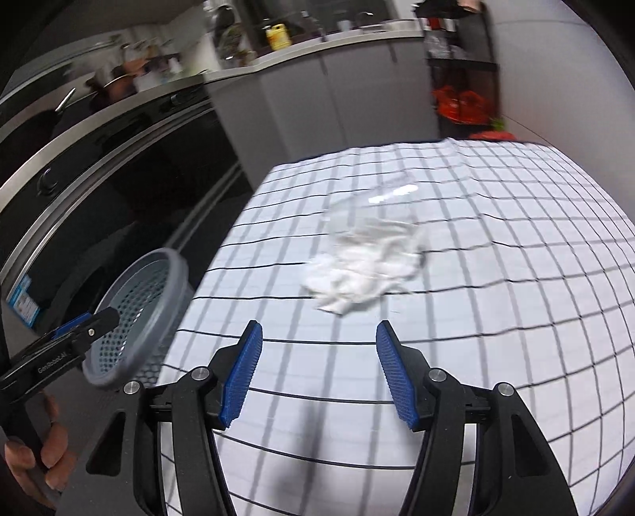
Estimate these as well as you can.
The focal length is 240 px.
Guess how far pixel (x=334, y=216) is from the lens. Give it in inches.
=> The range from the camera to pixel (x=334, y=216) is 12.3 in.
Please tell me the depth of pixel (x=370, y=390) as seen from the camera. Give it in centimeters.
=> Pixel (x=370, y=390) sits 15.5 cm from the camera.
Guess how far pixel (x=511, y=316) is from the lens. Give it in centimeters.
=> The distance between the lens and pixel (x=511, y=316) is 15.0 cm.
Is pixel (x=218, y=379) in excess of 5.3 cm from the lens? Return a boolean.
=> True
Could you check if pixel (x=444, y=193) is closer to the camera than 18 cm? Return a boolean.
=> False
